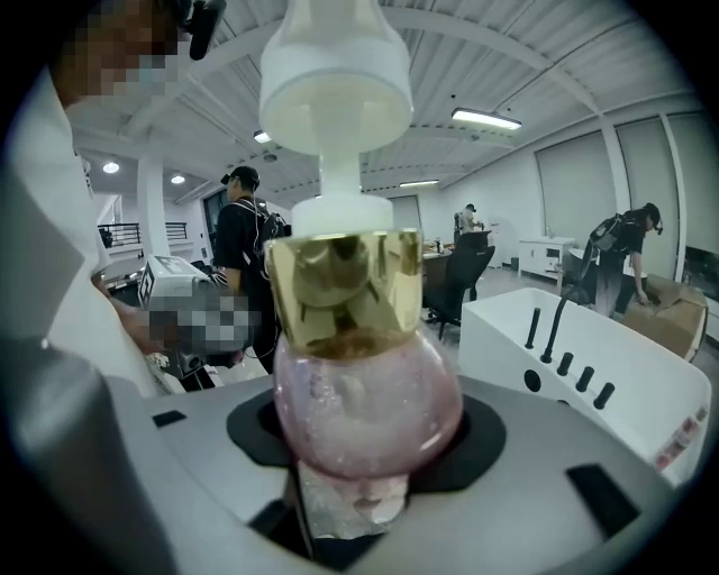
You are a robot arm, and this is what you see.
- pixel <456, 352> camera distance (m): 1.42
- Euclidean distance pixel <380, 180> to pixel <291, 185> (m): 2.49
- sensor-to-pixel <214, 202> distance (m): 5.99
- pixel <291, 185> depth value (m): 3.90
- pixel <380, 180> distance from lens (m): 4.46
